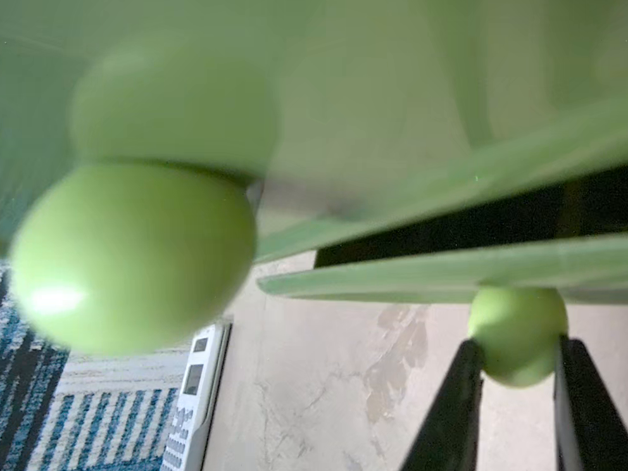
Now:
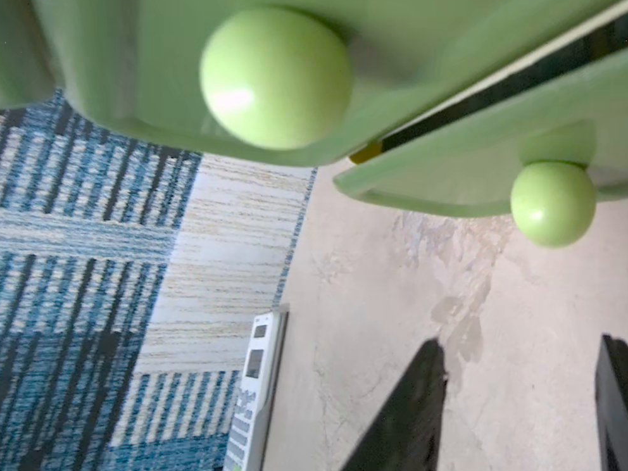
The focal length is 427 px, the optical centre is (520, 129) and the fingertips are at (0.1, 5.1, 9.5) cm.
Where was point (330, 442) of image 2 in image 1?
[271, 459]
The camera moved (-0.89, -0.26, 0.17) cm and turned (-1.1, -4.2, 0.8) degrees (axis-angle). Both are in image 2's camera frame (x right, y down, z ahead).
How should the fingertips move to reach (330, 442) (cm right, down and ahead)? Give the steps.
In image 1: (271, 459)
Lens distortion: small, but non-square pixels can throw off triangulation
Depth by eye ~ 28.4 cm
Right of the camera ~ -12.7 cm
Down from the camera ~ 19.5 cm
From the fingertips = (right, down, depth) - fingertips = (-12.7, 19.5, 28.4) - (0.1, 5.1, 9.5) = (-12.8, 14.4, 18.9) cm
Would the fingertips close on that exact spot? no
